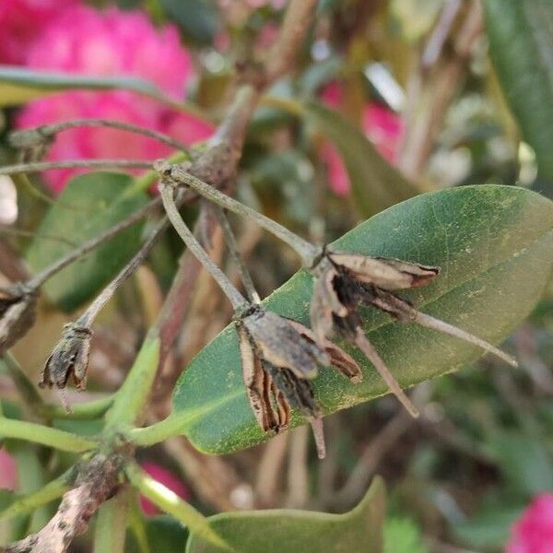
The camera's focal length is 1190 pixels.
In the real world, the longest dimension of the woody stem located at x=56, y=128 is about 36 millimeters.
The distance between the camera and the woody stem located at x=56, y=128 comes out to 240 millimeters.
The length of the split seed pod located at x=379, y=294 is about 35 millimeters.
